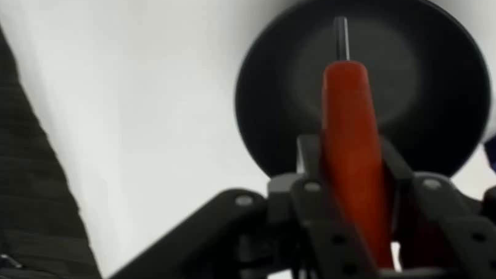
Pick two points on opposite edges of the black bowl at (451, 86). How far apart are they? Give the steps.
Real size ≈ 16.2 cm
Edge pixels: (237, 80), (489, 80)
Size in the image = 489 − 237 = 252 px
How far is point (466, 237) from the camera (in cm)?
9.8
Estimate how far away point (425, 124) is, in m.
0.357
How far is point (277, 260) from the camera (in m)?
0.126
